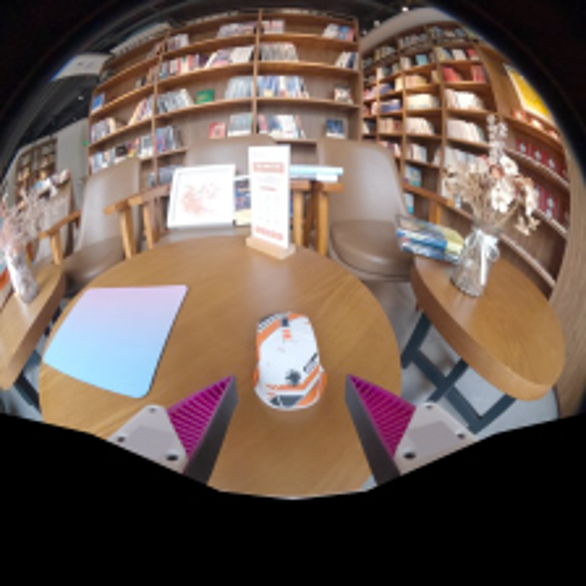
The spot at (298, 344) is 4 centimetres above the table.
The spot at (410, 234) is 4 centimetres above the table.
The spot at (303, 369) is 4 centimetres above the table.
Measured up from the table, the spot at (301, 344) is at 4 centimetres.
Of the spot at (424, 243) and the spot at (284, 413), the spot at (424, 243) is higher.
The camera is 21 centimetres above the table.
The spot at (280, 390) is 3 centimetres above the table.
